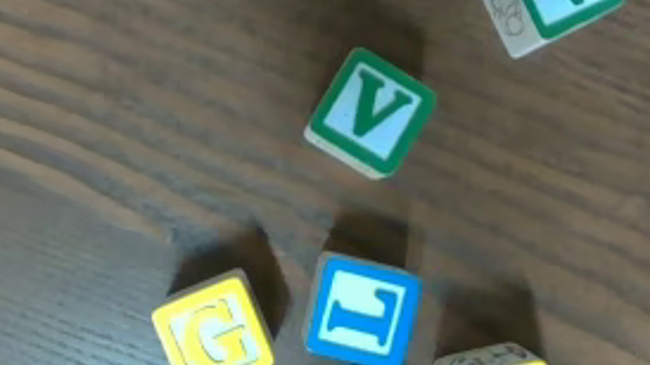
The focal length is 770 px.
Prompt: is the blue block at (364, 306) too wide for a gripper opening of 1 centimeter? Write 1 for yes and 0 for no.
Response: 1

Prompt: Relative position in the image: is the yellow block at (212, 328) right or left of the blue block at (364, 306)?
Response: left

